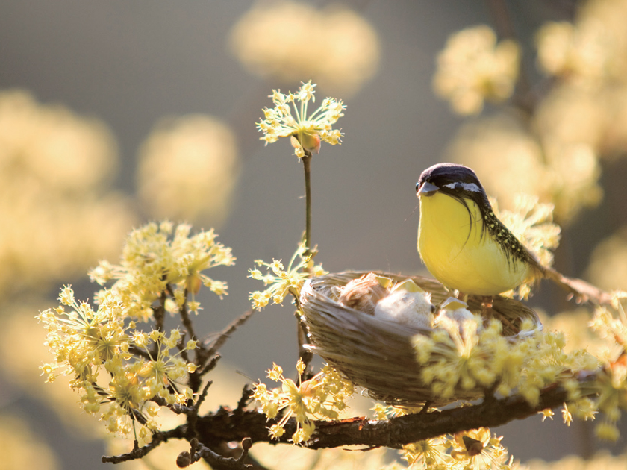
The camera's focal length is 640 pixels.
Please give distance of the thin twig @ (x=307, y=207) from the woven twig nest @ (x=385, y=339). Give it in metres. Digits only.
0.041
distance from camera to the spot at pixel (x=384, y=343) in metres? Digits only.
0.150
Is the woven twig nest @ (x=385, y=339) less than 0.2 m away from where the picture was taken?
yes
How far do you reckon the spot at pixel (x=384, y=343) is from the spot at pixel (x=377, y=351) in metres? Digits only.
0.003
is the spot at pixel (x=479, y=224) closer than 0.07 m to the camera
no
What's the range from the camera to the thin twig @ (x=307, y=207) in metres? Digits only.
0.170
Any idea how far the spot at pixel (x=496, y=237) is from the spot at pixel (x=479, y=224) in metres? Digits only.
0.007
Can you tell if the spot at pixel (x=377, y=351) is more than 0.3 m away from the camera?
no
